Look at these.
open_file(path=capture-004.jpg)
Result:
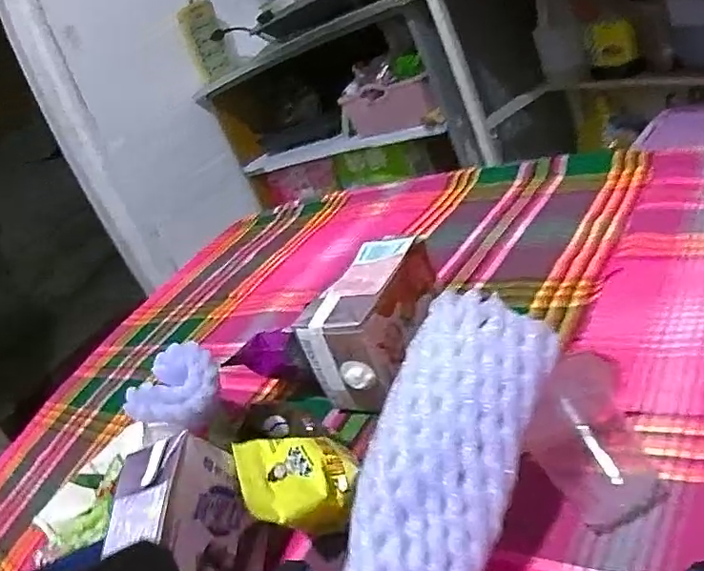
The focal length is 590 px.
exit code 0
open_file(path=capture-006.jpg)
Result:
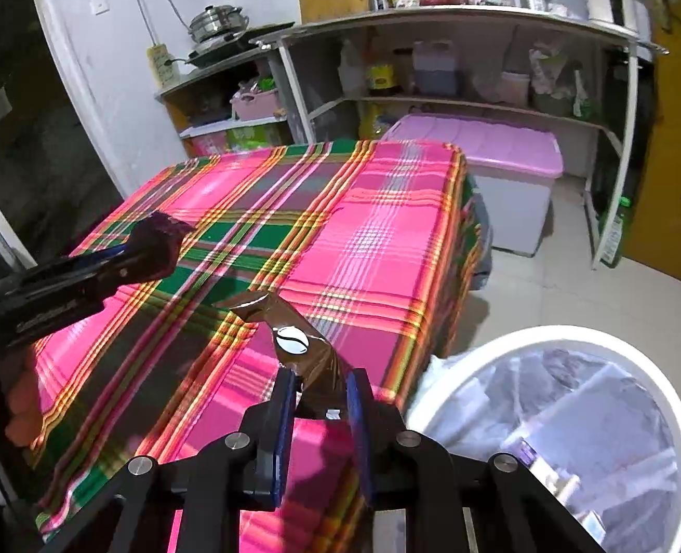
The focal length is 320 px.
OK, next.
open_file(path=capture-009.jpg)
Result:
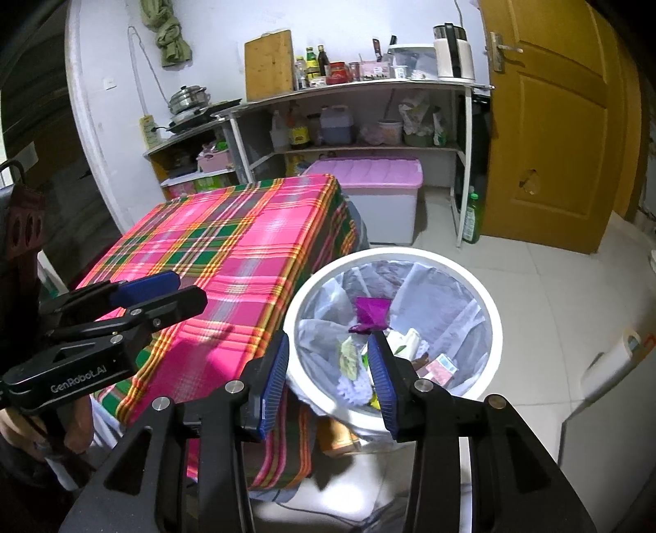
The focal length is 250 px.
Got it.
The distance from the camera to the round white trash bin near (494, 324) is 23 cm.
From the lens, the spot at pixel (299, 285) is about 33 cm away.
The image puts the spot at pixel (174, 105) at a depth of 117 cm.
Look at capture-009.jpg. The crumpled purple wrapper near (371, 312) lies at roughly 37 cm from the camera.
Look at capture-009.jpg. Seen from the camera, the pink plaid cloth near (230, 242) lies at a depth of 39 cm.
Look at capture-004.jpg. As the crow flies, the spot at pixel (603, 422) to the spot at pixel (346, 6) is 114 cm.
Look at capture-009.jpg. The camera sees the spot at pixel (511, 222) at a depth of 96 cm.
